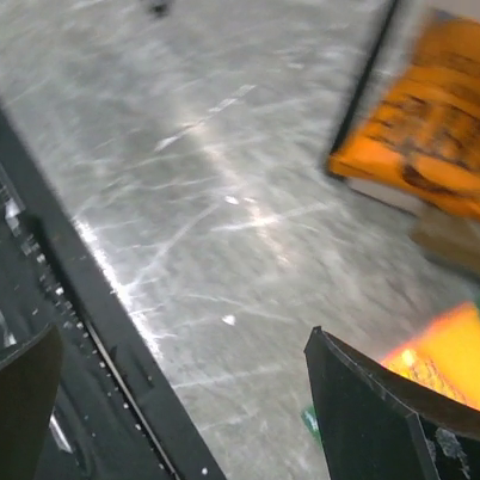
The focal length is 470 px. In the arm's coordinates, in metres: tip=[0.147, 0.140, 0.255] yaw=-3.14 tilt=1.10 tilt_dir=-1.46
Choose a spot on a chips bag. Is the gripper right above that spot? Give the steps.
Chips bag: at (469, 131)
Going straight down, the gripper lands at: (255, 370)
Error right in the picture ≈ 0.156 m
Error up in the picture ≈ 0.157 m
Picture right, in the arm's axes = (cos(yaw), sin(yaw)) = (cos(-3.14), sin(-3.14)) = (-1.000, -0.002)
Picture up, in the arm's axes = (-sin(yaw), cos(yaw)) = (0.002, -1.000)
Move = error right × picture right + error up × picture up = 0.156 × (-1.000, -0.002) + 0.157 × (0.002, -1.000) = (-0.156, -0.157) m
New position = tip + move = (0.147, 0.140) + (-0.156, -0.157) = (-0.009, -0.017) m
Length of the move = √((-0.156)² + (-0.157)²) = 0.221 m
Lined up (within 0.02 m)? 0.221 ≥ 0.02, so no
